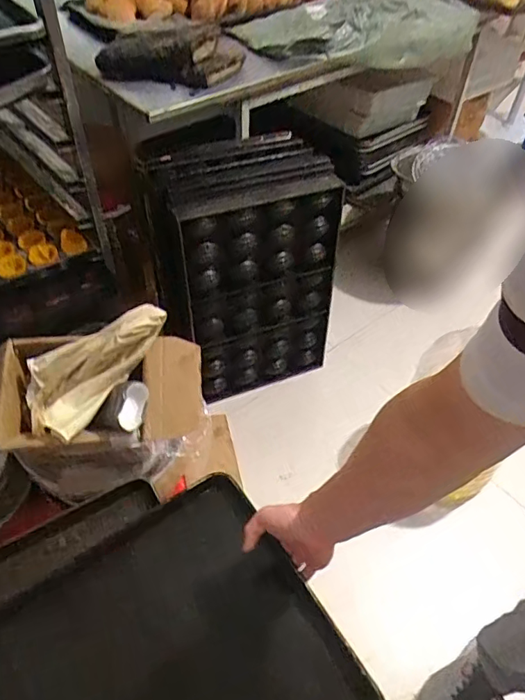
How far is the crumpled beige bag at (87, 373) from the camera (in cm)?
89.6
